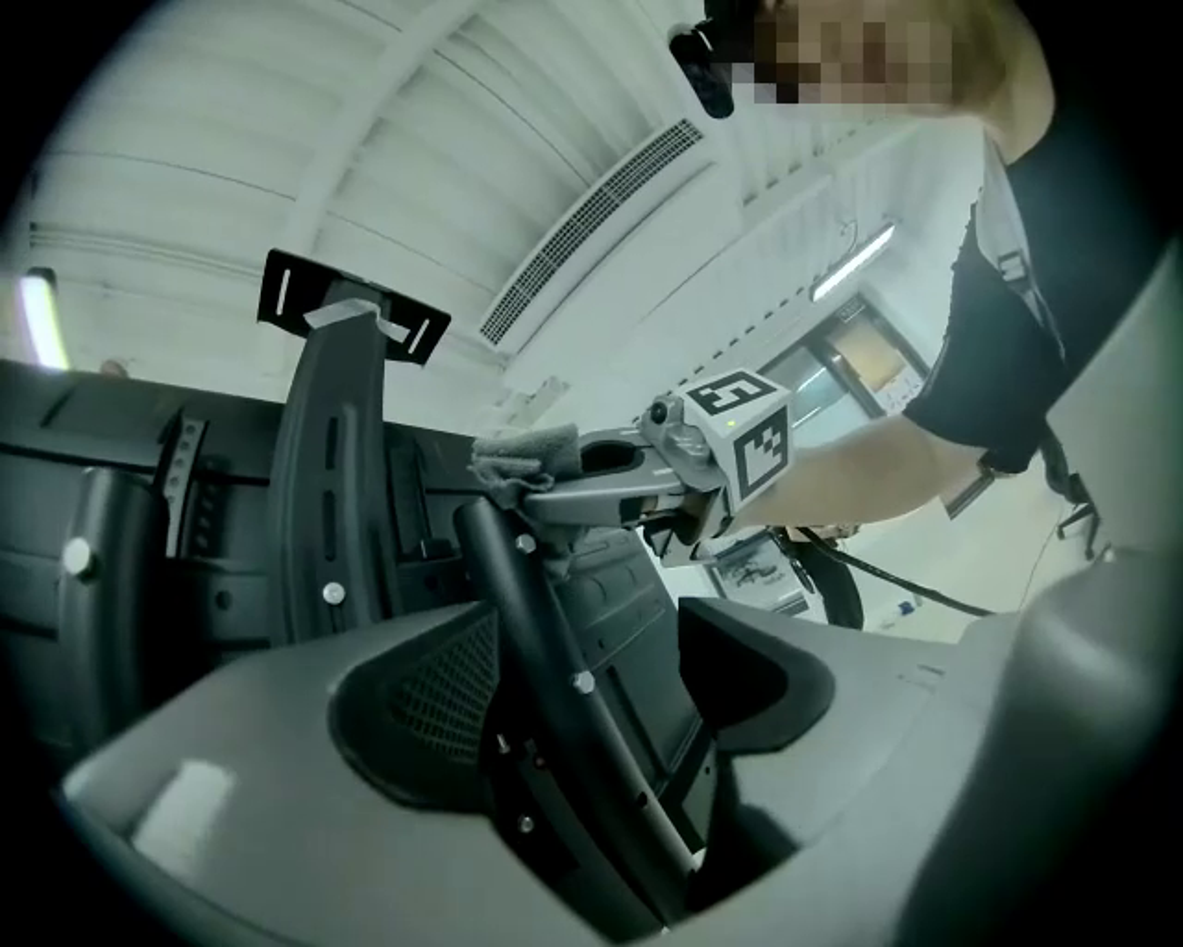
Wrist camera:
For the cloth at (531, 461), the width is 3.5 cm.
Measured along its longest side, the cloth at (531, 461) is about 6.5 cm.
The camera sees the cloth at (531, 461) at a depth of 16.5 cm.
